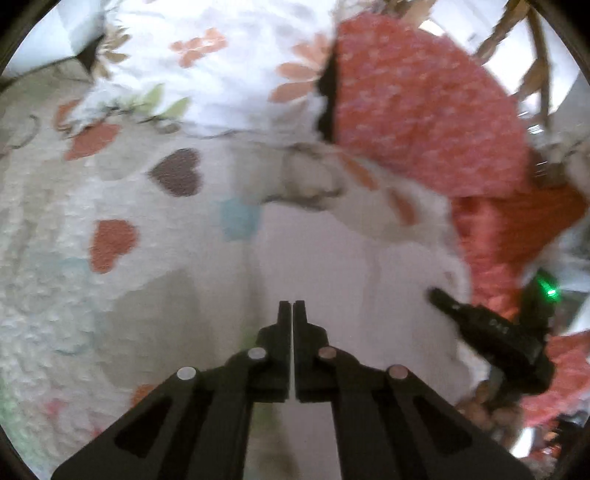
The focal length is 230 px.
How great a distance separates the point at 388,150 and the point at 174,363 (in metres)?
0.550

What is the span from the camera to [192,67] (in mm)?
217

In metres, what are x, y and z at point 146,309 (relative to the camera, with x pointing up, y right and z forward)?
(-0.055, -0.131, 0.168)

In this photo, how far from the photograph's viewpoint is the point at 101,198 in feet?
0.618

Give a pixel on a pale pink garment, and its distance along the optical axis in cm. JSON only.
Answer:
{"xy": [325, 251], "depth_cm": 27.1}

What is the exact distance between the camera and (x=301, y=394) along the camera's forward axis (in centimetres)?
6.5

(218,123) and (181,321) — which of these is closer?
(181,321)

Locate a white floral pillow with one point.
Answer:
(221, 55)

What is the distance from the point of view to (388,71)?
11.88 inches

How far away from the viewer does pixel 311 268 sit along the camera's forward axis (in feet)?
0.823

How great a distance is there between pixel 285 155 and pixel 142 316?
0.291 metres

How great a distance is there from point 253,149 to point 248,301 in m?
0.222

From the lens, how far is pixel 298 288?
9.16 inches

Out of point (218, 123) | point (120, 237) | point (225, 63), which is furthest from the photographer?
point (218, 123)

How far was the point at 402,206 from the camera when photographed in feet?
1.343

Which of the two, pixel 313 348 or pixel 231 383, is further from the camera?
pixel 313 348

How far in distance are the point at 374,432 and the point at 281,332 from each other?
0.202 ft

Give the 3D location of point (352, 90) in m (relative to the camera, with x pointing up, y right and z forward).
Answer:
(0.302, 0.116, 0.351)

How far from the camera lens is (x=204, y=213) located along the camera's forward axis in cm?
23.7
